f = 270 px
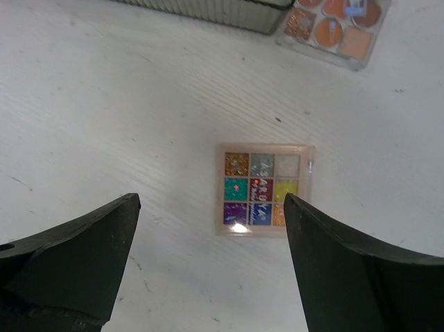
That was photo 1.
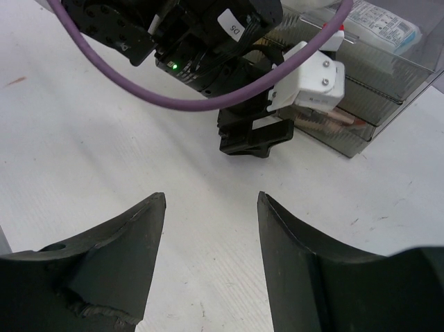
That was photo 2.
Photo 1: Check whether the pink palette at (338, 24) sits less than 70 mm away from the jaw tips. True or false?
False
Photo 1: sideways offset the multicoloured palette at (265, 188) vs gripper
39 mm right
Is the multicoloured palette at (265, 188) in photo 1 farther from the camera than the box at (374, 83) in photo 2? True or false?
False
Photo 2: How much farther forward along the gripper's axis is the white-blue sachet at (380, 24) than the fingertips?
255 mm
